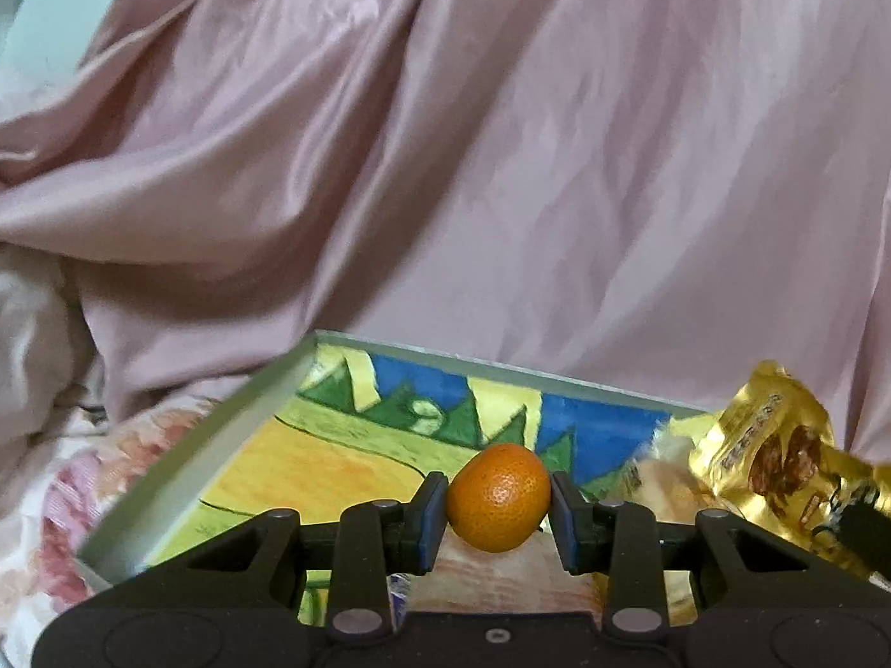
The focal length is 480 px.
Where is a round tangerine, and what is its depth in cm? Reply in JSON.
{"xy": [498, 498], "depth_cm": 13.1}
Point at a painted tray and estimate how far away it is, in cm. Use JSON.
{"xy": [194, 459], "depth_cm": 20.4}
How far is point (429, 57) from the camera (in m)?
0.285
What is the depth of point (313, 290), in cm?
35.9
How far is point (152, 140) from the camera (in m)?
0.302
